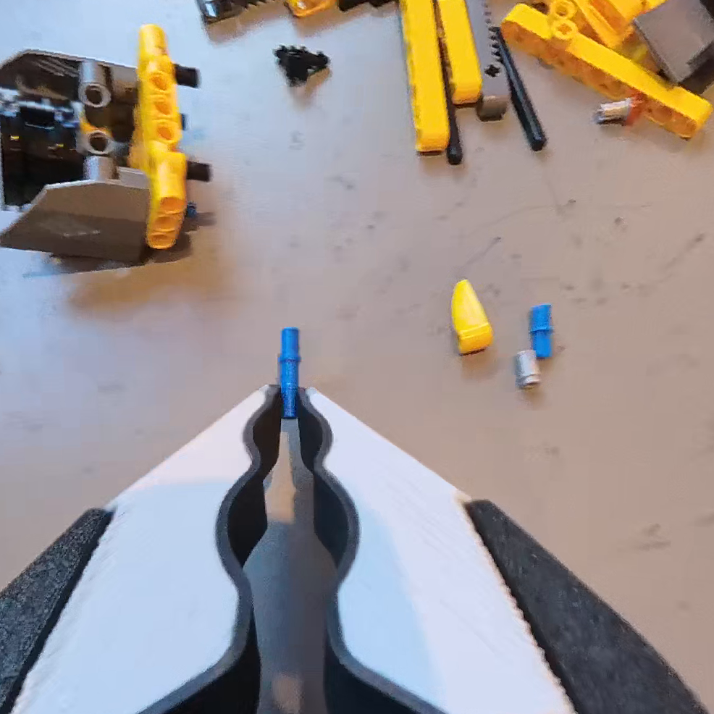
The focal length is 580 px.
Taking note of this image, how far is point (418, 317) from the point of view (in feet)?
0.593

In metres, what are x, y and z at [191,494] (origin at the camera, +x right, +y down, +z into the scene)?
(-0.028, 0.024, 0.093)

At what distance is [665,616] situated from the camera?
0.494 ft

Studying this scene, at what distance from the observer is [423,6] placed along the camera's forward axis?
0.213 m

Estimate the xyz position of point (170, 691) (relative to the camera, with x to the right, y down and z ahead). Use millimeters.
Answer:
(-22, 39, 59)

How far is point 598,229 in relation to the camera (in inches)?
7.75

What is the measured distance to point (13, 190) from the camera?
0.531 ft

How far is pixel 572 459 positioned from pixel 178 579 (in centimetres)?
12.3

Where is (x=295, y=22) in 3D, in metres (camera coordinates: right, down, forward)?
(-0.024, -0.111, 0.222)

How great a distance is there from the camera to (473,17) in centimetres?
21.6

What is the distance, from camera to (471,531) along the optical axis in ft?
0.296

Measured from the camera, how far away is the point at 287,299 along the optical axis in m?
0.180

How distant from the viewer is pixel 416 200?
197 mm
